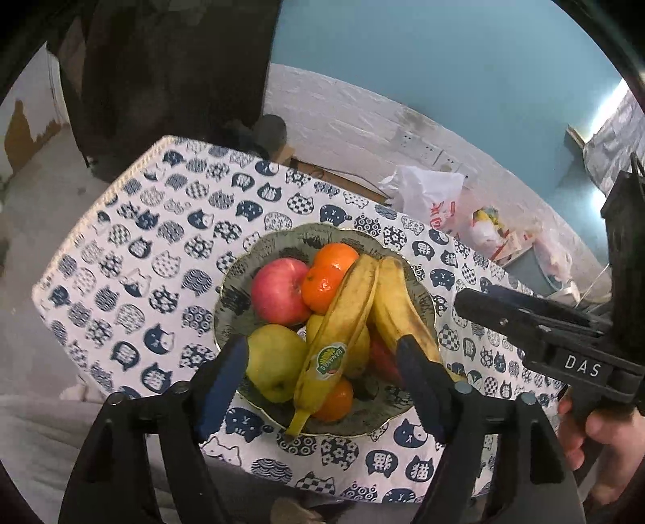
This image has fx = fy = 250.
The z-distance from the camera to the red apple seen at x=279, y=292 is 23 cm.
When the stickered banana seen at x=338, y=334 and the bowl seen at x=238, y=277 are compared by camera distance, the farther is the bowl.
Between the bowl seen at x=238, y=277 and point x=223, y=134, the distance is 64 cm.
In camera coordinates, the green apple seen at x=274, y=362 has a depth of 20 cm.
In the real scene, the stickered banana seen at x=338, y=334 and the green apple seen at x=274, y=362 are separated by 6 cm, point to point.
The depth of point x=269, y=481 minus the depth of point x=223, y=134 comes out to -48 cm.
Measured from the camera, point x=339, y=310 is 20 cm away.
